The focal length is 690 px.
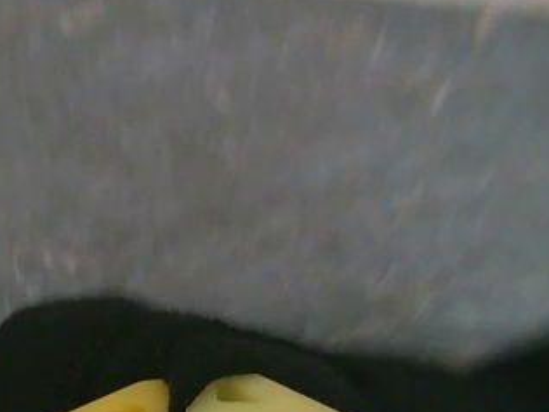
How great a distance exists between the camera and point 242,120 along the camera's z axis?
422 mm

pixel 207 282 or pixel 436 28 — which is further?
pixel 436 28

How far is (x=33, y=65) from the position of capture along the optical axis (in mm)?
414

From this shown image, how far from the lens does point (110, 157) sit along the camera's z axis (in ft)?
1.306

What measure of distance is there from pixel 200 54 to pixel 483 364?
24.3 centimetres

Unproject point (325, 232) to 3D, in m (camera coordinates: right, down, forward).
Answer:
(0.028, 0.014, 0.402)

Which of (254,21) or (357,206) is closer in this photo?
(357,206)

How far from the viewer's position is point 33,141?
1.293 feet

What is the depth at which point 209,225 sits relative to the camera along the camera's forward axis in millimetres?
392

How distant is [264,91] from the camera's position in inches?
17.04

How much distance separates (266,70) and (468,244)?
0.160 meters

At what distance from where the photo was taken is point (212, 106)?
1.387ft

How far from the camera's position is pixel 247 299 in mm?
379

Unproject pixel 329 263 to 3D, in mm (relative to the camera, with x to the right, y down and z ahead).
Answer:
(29, 31, 395)

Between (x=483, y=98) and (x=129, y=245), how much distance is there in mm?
245

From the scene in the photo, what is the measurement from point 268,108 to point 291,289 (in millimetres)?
115

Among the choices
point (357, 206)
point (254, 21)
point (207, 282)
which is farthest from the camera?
point (254, 21)

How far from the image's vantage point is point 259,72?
43.8 centimetres

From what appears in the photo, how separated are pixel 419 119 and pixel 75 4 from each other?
0.237 m

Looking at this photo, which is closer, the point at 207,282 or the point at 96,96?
the point at 207,282

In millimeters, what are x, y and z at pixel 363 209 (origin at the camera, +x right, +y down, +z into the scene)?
(51, 1, 411)

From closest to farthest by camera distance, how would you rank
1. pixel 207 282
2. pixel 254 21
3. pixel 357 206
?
pixel 207 282
pixel 357 206
pixel 254 21

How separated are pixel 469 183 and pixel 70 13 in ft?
0.904
